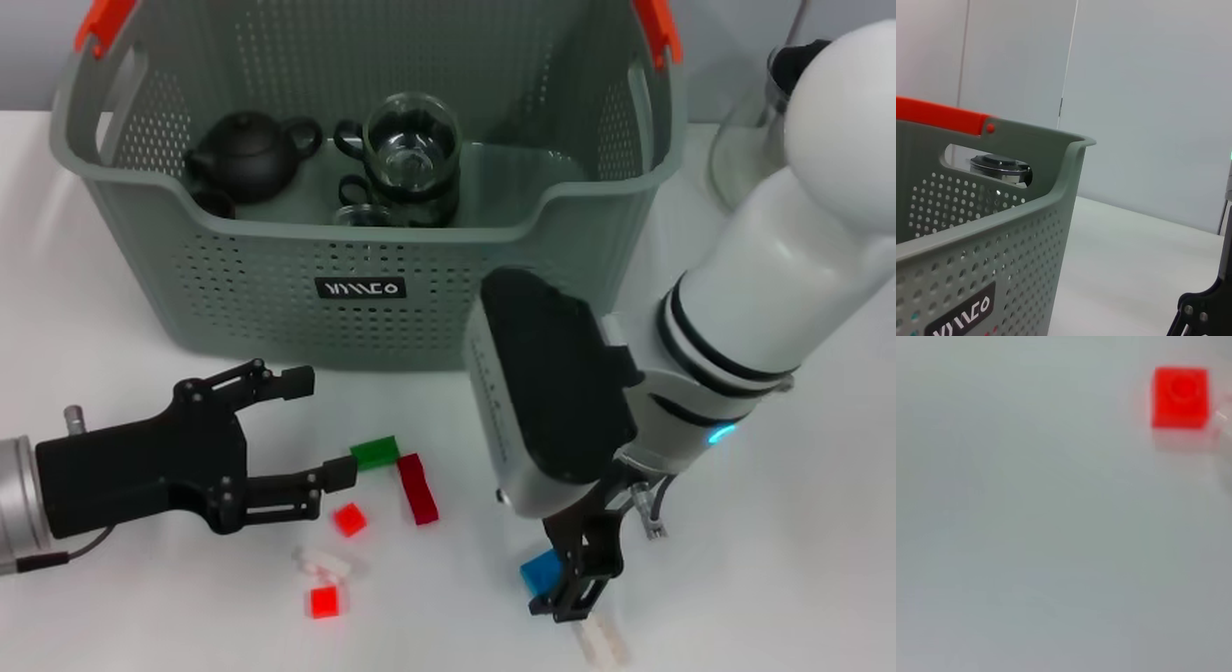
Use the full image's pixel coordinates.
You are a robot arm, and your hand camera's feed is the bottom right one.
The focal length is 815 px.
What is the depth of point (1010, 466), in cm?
24.0
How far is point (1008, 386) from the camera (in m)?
0.25
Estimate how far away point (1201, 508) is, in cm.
23.6
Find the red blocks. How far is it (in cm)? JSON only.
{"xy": [1181, 397], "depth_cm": 23.4}
